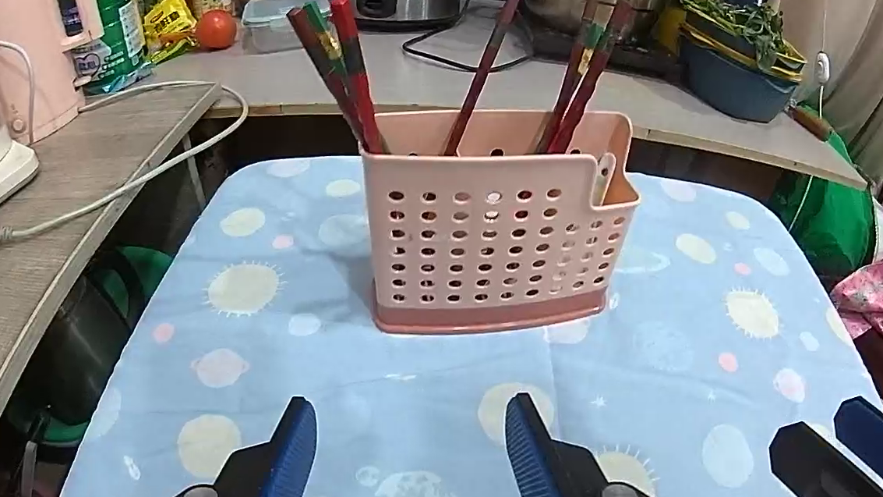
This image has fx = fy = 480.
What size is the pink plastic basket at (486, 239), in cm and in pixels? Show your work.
Actual span ≈ 15.8 cm
Edge pixels: (497, 110), (507, 328)
Apparent span = √((507 - 497)² + (328 - 110)²) = 218 px
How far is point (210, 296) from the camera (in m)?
0.379
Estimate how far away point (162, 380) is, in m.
0.317
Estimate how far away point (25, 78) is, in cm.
41.4
